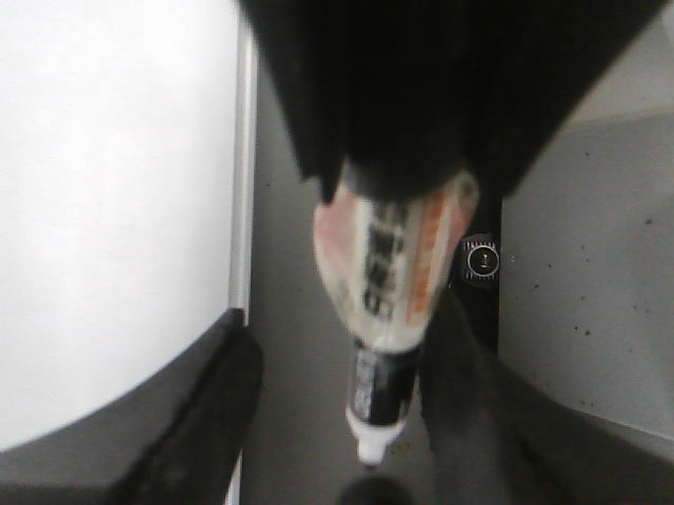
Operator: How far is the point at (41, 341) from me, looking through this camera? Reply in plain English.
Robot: It's about 10.5 inches away.
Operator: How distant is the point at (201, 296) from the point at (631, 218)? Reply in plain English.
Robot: My estimate is 17.2 inches.
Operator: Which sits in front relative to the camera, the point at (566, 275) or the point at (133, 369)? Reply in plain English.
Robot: The point at (133, 369), I think.
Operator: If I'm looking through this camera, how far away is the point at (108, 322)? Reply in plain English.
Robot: About 11.6 inches.
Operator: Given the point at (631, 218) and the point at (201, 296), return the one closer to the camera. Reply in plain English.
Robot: The point at (201, 296) is in front.
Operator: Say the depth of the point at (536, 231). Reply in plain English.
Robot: The camera is 28.0 inches from the point at (536, 231).
